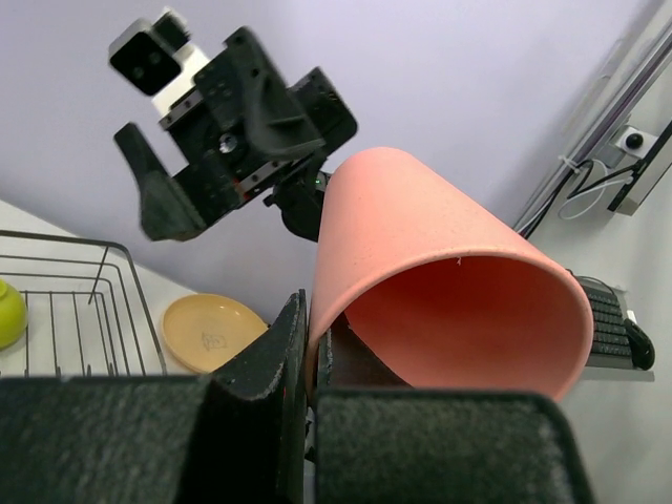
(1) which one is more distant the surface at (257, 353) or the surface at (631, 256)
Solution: The surface at (631, 256)
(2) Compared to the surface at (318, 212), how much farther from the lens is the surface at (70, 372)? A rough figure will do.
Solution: 0.15 m
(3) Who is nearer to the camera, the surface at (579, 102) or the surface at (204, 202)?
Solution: The surface at (204, 202)
